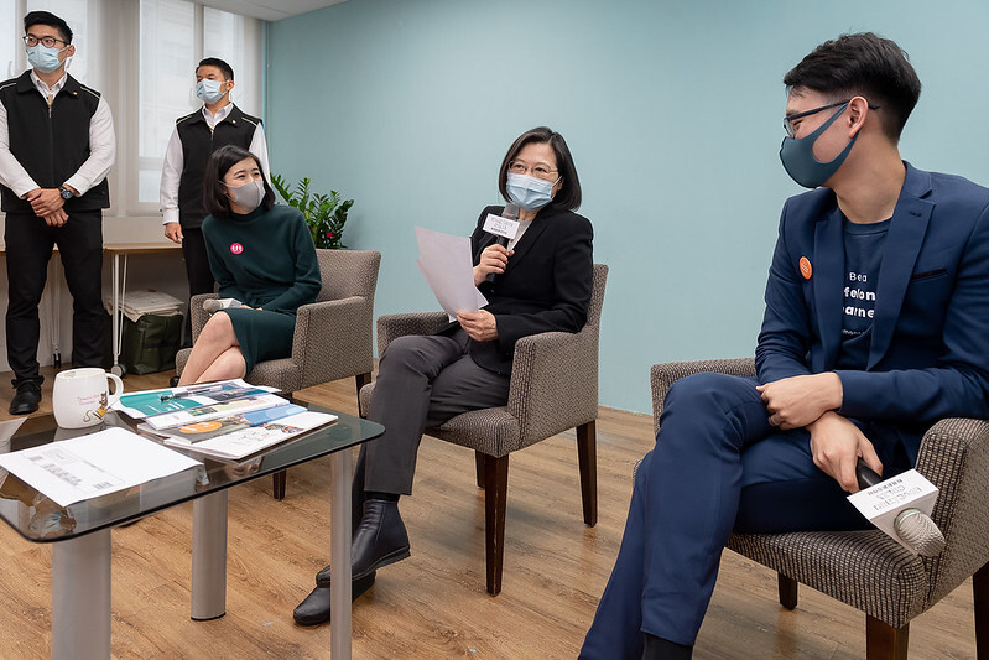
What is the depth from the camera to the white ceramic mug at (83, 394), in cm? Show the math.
Opposite edges: (52, 392), (123, 392)
Real span across the line of sight ≈ 13.6 cm
Span in pixels = 123 - 52 = 71 px
Focal length ≈ 740 px
Depth = focal length * real span / span in pixels = 740 * 13.6 / 71 = 141.7 cm
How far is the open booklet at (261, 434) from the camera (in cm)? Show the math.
Opposite edges: (180, 449), (336, 415)
Real span across the line of sight ≈ 29.1 cm
Span in pixels = sqrt((336 - 180)^2 + (449 - 415)^2) = 160 px
Depth = focal length * real span / span in pixels = 740 * 29.1 / 160 = 134.6 cm
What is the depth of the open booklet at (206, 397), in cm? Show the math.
Opposite edges: (114, 409), (273, 387)
Real span across the line of sight ≈ 34.1 cm
Span in pixels = sqrt((273 - 114)^2 + (409 - 387)^2) = 161 px
Depth = focal length * real span / span in pixels = 740 * 34.1 / 161 = 156.7 cm
